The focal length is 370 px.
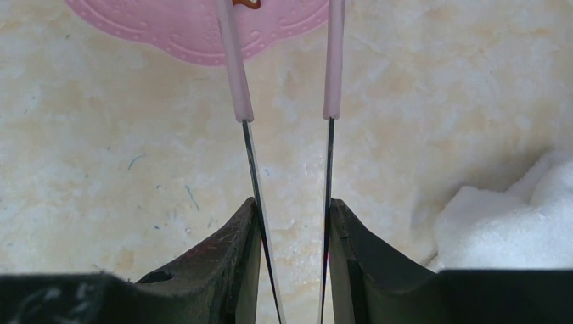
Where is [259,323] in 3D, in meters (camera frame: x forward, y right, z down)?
(0.340, -0.024, 0.148)

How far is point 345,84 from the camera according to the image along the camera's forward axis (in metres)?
0.317

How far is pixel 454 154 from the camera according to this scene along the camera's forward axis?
0.335 m

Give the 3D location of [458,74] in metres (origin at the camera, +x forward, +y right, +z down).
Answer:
(0.325, 0.158, -0.081)

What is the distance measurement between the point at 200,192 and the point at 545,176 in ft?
0.974

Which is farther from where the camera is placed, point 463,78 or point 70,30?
point 463,78

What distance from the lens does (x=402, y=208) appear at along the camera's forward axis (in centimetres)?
33.7

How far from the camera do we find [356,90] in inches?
12.52

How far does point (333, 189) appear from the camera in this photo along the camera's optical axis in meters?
0.328

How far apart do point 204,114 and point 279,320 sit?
19.7 cm

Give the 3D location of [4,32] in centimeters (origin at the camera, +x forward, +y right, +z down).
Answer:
(28.7, -21.3, -9.8)

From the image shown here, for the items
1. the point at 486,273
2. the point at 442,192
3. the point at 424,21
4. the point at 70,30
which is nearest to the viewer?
the point at 486,273

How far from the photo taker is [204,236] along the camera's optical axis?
0.323m

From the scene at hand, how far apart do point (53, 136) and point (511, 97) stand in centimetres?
40.2

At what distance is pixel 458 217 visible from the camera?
301 mm

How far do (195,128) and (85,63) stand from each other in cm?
9.8

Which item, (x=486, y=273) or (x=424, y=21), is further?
(x=424, y=21)

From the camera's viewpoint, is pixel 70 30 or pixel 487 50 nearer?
pixel 70 30

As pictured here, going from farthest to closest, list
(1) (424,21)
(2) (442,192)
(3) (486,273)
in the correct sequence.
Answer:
(2) (442,192) > (1) (424,21) > (3) (486,273)

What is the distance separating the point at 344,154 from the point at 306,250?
0.093 meters

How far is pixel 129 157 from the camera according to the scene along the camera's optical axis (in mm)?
308

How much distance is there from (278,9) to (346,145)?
0.418 ft

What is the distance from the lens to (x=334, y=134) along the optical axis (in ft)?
1.046
